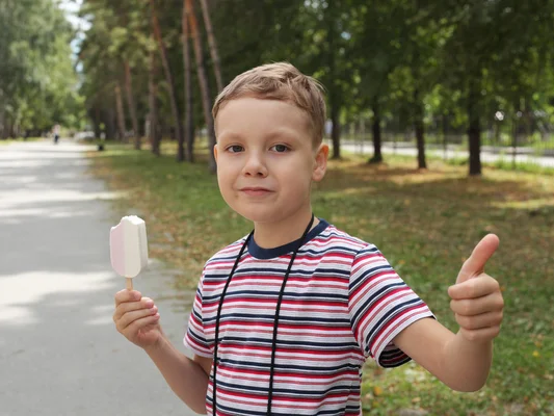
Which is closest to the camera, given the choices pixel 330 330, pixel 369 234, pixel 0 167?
pixel 330 330

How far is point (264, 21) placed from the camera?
2129cm

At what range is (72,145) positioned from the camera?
77315mm

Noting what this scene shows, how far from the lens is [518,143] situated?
47.4m

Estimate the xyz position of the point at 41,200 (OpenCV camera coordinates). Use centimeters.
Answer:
(-526, -17, 1835)

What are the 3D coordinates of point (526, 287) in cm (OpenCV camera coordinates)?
(256, 81, 850)

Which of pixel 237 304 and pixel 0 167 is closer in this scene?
pixel 237 304

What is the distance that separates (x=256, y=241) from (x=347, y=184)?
2253cm

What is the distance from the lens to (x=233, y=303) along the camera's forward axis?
6.38 feet

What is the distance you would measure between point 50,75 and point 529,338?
77.5 meters

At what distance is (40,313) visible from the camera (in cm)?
743

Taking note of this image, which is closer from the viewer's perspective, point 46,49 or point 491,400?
point 491,400

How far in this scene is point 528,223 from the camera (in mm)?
14434

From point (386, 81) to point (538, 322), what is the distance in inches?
502

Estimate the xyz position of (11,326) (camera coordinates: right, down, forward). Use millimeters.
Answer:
(-2242, 998, 6963)

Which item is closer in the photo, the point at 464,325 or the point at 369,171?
the point at 464,325

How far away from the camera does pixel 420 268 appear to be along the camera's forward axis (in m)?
9.34

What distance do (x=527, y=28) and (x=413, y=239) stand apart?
13.8 ft

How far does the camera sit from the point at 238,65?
28266 millimetres

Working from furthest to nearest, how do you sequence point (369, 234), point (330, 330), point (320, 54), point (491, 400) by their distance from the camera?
1. point (320, 54)
2. point (369, 234)
3. point (491, 400)
4. point (330, 330)

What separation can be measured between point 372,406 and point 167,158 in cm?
3505

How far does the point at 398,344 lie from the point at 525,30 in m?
12.6

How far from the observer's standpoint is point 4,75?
7244cm
